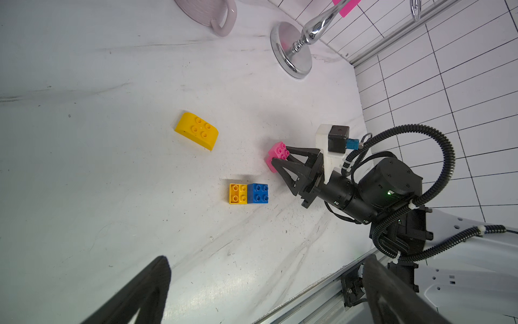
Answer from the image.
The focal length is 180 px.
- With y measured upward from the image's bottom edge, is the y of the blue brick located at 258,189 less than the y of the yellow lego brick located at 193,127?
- yes
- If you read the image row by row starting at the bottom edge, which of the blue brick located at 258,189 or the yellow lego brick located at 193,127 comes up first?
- the blue brick
